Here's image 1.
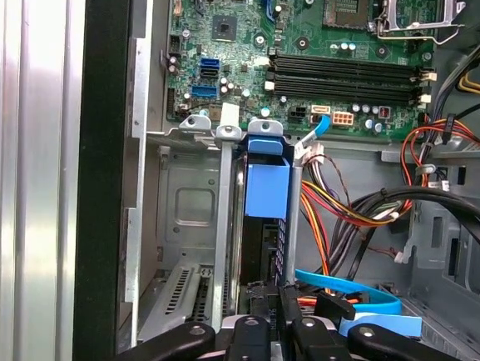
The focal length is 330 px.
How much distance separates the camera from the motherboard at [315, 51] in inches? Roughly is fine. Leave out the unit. 12
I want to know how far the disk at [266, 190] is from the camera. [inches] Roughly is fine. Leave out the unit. 6
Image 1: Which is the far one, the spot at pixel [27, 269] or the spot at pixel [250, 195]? spot at pixel [27, 269]
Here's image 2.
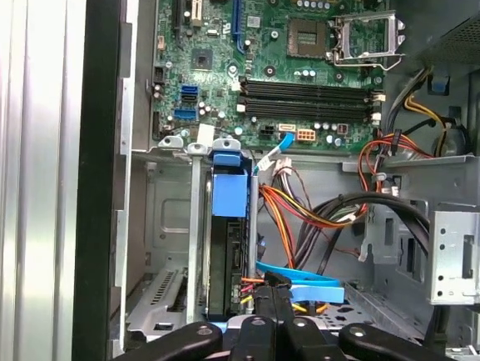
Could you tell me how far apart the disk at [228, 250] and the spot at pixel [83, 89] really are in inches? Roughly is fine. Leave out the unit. 5
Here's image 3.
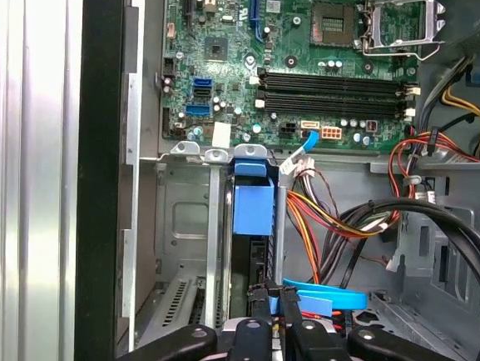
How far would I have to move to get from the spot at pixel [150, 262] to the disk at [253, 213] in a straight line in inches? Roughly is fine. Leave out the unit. 6
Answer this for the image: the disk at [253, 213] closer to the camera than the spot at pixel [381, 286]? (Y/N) Y
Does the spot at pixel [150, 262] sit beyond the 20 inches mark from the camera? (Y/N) N
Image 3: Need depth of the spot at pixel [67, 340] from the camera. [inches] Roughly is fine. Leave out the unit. 13
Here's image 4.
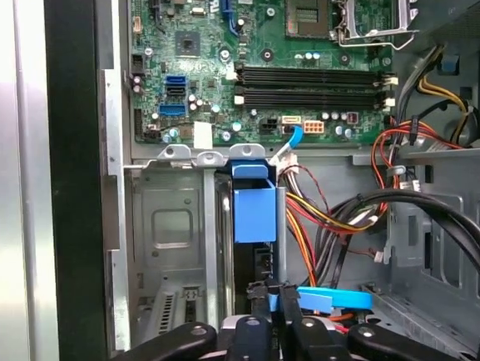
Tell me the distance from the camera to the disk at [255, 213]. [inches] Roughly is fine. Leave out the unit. 6
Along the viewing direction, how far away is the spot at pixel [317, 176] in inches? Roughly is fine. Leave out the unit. 13
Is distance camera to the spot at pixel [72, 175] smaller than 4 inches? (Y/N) N
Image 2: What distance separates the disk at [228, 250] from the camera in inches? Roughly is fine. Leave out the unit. 8
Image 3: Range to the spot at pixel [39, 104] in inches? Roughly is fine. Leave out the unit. 13
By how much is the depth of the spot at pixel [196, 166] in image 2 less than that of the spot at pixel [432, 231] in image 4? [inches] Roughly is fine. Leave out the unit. 5
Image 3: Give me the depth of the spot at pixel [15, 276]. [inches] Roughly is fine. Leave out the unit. 13
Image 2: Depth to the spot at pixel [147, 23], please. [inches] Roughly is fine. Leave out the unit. 12
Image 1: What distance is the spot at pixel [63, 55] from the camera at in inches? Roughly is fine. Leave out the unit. 12
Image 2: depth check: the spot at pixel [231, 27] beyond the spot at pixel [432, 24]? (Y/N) Y
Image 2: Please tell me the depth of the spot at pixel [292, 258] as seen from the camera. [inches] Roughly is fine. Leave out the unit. 11
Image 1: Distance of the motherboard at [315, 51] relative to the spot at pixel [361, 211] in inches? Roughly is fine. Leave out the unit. 6
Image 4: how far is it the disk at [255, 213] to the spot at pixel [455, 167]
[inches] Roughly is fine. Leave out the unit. 7
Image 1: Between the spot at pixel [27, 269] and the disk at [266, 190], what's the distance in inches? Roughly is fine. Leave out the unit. 11
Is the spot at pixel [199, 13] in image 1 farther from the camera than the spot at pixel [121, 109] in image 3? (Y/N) Y
